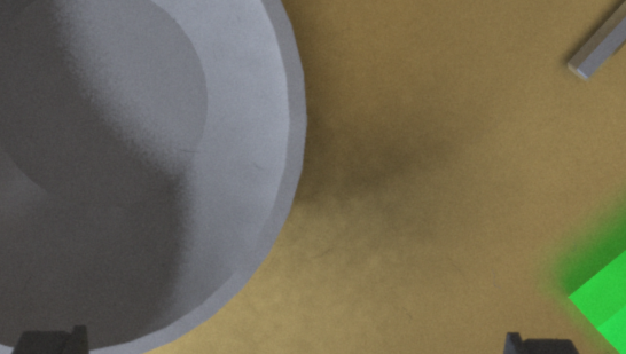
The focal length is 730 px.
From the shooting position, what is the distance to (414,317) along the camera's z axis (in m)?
0.172

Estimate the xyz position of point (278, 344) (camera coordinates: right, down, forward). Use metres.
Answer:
(-0.008, 0.040, 0.174)

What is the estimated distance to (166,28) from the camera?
0.156 m

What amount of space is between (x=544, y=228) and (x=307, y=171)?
5.5 centimetres

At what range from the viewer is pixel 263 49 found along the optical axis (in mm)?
138

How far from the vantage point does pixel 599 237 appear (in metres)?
0.167

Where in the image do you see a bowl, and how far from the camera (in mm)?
(45, 112), 160 mm

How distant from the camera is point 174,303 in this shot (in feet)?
0.462

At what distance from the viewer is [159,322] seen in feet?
0.447

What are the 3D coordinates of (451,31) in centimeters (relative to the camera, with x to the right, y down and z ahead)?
(3.0, -3.1, 15.9)

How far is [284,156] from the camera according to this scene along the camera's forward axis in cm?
12.8

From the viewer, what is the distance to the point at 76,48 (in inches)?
6.18
